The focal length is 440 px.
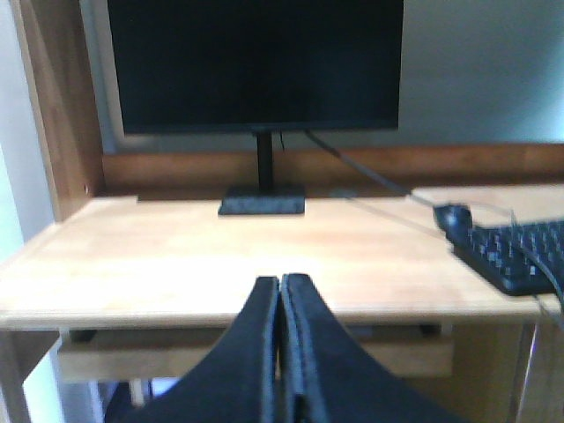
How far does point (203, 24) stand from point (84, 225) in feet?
1.46

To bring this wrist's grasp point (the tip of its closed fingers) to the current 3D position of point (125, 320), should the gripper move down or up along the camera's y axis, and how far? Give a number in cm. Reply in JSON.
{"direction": "down", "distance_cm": 12.7}

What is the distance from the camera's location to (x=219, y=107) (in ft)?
2.90

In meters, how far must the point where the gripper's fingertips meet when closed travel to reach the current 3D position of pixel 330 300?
0.48

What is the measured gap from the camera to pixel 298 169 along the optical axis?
3.429 ft

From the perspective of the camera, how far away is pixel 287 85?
87.4 cm

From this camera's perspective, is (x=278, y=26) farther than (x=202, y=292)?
Yes

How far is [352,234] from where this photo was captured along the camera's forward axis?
0.79 meters

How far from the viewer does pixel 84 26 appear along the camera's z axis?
95.4 cm

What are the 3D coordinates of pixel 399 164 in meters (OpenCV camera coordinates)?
(0.279, -0.077, 1.058)

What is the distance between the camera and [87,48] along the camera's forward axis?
978mm

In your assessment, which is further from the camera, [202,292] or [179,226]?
[179,226]

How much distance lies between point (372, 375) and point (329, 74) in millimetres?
846

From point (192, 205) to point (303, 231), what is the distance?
27.4 centimetres

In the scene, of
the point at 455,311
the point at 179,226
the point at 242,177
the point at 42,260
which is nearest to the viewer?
the point at 455,311

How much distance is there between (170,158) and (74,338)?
0.54m

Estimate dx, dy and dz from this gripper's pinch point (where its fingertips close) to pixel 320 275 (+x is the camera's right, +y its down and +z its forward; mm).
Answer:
(54, 89, 532)

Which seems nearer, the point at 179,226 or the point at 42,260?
the point at 42,260

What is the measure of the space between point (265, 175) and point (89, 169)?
0.40 metres

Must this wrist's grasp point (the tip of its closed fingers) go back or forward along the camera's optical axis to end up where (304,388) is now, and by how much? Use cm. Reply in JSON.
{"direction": "back", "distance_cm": 5.0}

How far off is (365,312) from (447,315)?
0.11 metres

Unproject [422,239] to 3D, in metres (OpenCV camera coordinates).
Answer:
(0.243, 0.076, 0.770)

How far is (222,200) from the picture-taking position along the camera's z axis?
939mm

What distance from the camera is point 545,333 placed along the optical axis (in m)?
0.59

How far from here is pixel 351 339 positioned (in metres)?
0.08

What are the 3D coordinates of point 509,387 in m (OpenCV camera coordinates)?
(0.326, 0.278, 0.637)

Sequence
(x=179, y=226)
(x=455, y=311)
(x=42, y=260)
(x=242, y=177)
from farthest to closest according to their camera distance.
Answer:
(x=242, y=177), (x=179, y=226), (x=42, y=260), (x=455, y=311)
